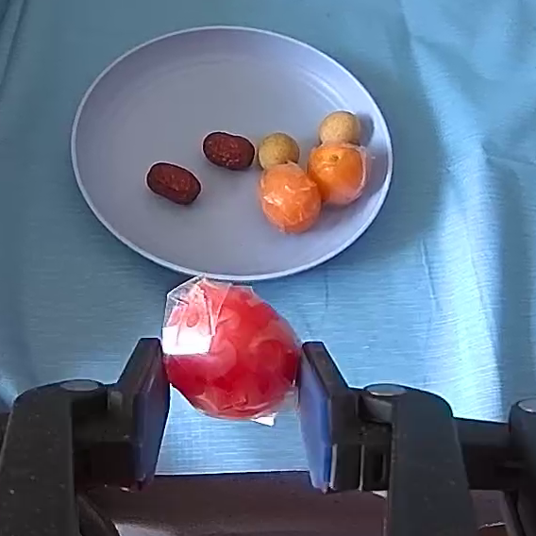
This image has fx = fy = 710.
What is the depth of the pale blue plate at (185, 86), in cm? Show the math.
Physical size ≈ 19.9 cm
Edge pixels: (71, 133), (390, 173)
Size in pixels = √((390 - 71)² + (173 - 133)²) = 321 px
Depth = focal length · physical size / size in pixels = 710 · 19.9 / 321 = 44.0 cm
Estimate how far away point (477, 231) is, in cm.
42.0
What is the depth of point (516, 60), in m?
0.52
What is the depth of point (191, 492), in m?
0.34
